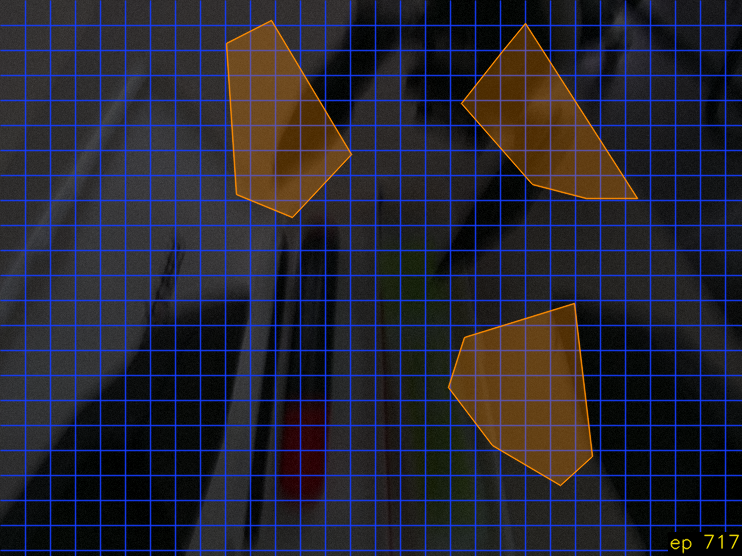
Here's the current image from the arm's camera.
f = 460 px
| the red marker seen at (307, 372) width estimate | 0.017 metres |
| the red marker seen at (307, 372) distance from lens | 0.181 metres |
